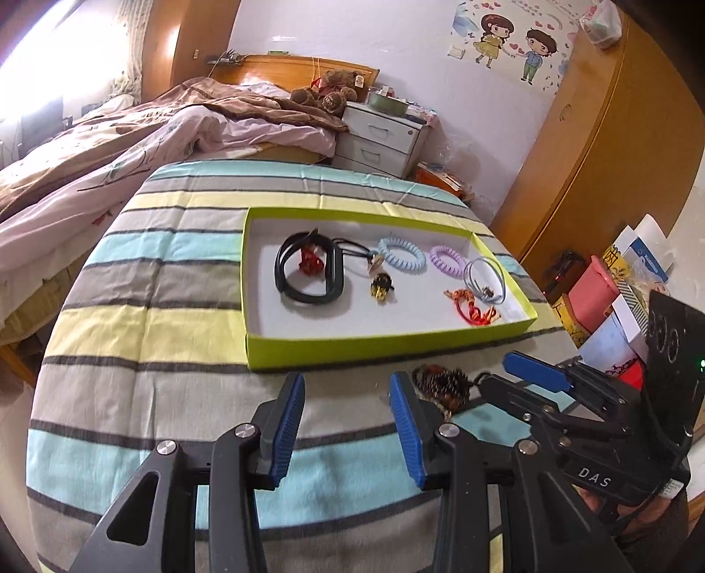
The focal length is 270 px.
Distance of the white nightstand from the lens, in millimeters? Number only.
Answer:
1147
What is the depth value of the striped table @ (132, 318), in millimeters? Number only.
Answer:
152
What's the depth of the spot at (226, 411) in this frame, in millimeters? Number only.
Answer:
140
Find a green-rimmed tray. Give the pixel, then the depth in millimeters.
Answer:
(379, 348), 180 mm
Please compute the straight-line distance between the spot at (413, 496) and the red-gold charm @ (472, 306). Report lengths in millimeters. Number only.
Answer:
189
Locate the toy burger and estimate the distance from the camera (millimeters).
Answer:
No toy burger visible
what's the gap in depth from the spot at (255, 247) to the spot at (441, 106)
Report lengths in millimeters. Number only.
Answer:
1025
